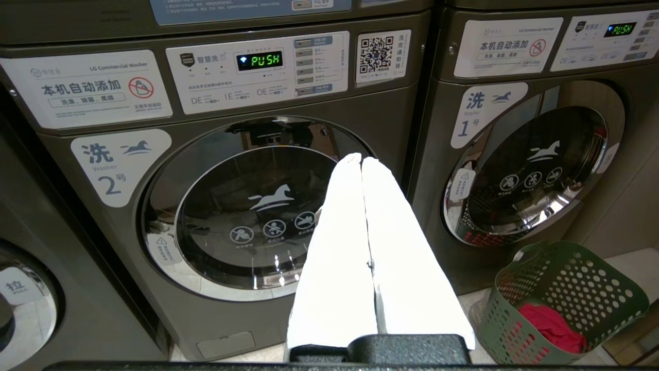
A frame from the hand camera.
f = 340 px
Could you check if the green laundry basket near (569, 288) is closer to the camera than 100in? yep
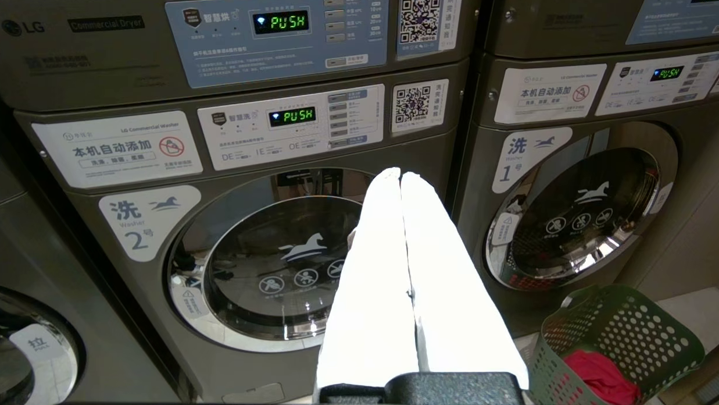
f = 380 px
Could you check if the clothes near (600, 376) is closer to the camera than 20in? nope
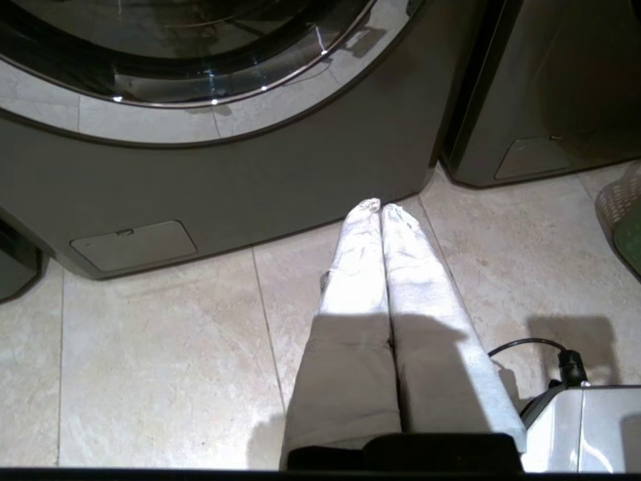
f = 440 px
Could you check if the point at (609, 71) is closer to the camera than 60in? yep
